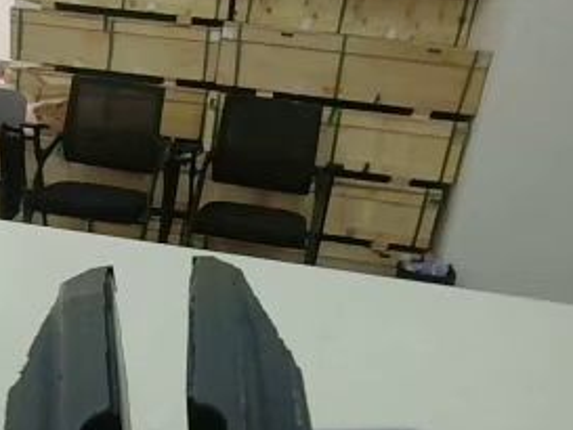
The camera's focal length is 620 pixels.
Depth of pixel 538,162 from the viewer? Roughly is fine. Reply in plain English.

From the viewpoint of this photo, pixel 538,162 is 2.7 m away.

Please report the distance between the lens and pixel 557,403. Roughly is fine. Reply in plain English.

By my estimate, pixel 557,403 is 0.4 m from the camera.

How far is pixel 334,225 from me, looking through this camera? Roughly is fine. Reply in plain English.

Pixel 334,225 is at a depth of 2.9 m.

How far does the camera sit from pixel 242,202? Roughly is fine. Reply in plain English.

The picture puts pixel 242,202 at a depth of 2.9 m.

Range to pixel 11,235? Roughly is fine. Reply in plain English.

Along the camera's viewing axis, pixel 11,235 is 0.6 m out.

Say the depth of pixel 22,80. Roughly is fine. Reply in plain English.

Relative to the camera, pixel 22,80 sits at a depth of 3.1 m.

